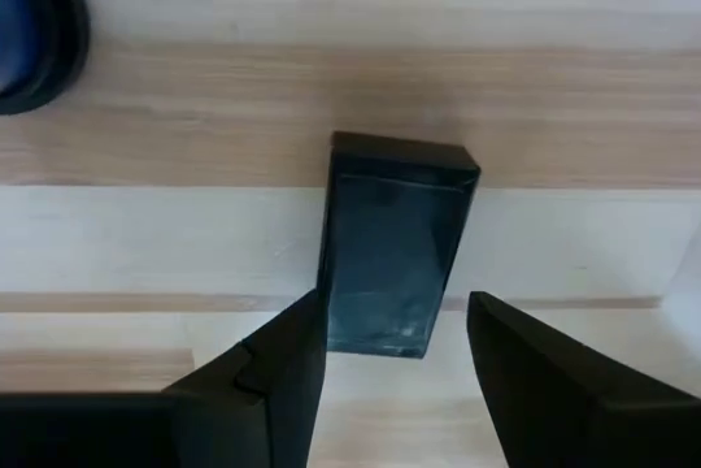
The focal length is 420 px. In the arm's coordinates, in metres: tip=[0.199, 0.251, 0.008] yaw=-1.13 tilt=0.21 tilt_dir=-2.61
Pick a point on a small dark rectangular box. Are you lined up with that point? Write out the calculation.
Small dark rectangular box: pixel (396, 241)
Where the gripper would land: (398, 299)
Gap right in the picture ≈ -0.002 m
Gap up in the picture ≈ 0.017 m
Picture right, in the arm's axes = (cos(yaw), sin(yaw)) = (cos(-1.13), sin(-1.13)) = (0.427, -0.904)
Picture up, in the arm's axes = (-sin(yaw), cos(yaw)) = (0.904, 0.427)
Move = gap right · picture right + gap up · picture up = -0.002 · (0.427, -0.904) + 0.017 · (0.904, 0.427) = (0.015, 0.009) m
Goal = tip + move = (0.199, 0.251) + (0.015, 0.009) = (0.214, 0.260) m
Length of the move = √(0.015² + 0.009²) = 0.017 m
Lined up (within 0.02 m)? 0.017 < 0.02, so yes
